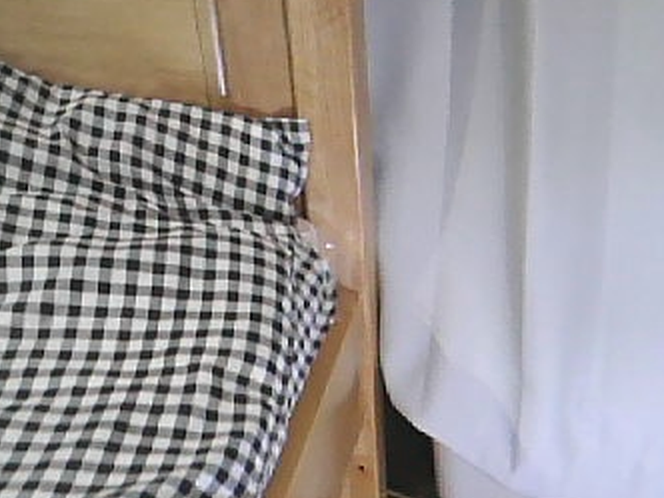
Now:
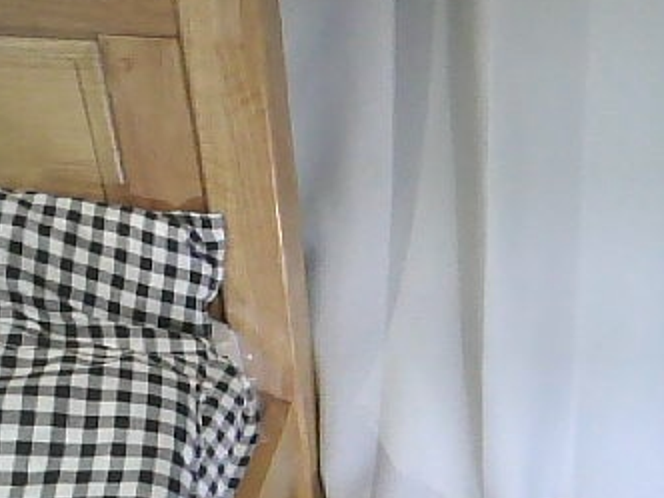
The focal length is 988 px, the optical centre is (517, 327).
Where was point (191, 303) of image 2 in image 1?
[280, 195]
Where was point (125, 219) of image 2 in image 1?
[227, 121]
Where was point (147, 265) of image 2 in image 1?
[245, 161]
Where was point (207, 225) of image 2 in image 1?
[294, 129]
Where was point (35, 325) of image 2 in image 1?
[154, 206]
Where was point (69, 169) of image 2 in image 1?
[180, 76]
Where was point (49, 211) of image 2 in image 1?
[164, 113]
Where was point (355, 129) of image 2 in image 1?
[418, 54]
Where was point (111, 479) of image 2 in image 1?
[228, 316]
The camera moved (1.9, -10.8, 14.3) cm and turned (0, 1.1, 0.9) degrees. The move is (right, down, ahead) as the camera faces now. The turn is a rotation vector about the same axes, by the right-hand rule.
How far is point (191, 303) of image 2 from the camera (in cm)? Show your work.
Same point in image 1: (280, 195)
Lens distortion: small
Without the rotation = (280, 195) rotated by (0, -1.1, -0.9) degrees = (258, 198)
Parallax in y = 198 − 303 = -105 px
Pixels from centre = 198 − 327 = -129 px
Depth = (focal length × move down − pixels from centre × move ahead) ÷ parallax = (988 × (-10.8) − (-129) × 14.3) ÷ (-105) = (-10670.4 − (-1844.7)) ÷ (-105) = -8825.7 ÷ (-105) = 84.1 cm
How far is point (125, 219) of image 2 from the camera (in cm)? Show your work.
Same point in image 1: (227, 121)
Lens distortion: small
Without the rotation = (227, 121) rotated by (0, -1.1, -0.9) degrees = (203, 125)
Parallax in y = 125 − 219 = -94 px
Pixels from centre = 125 − 327 = -202 px
Depth = (focal length × move down − pixels from centre × move ahead) ÷ parallax = (988 × (-10.8) − (-202) × 14.3) ÷ (-94) = (-10670.4 − (-2888.6)) ÷ (-94) = -7781.8 ÷ (-94) = 82.8 cm
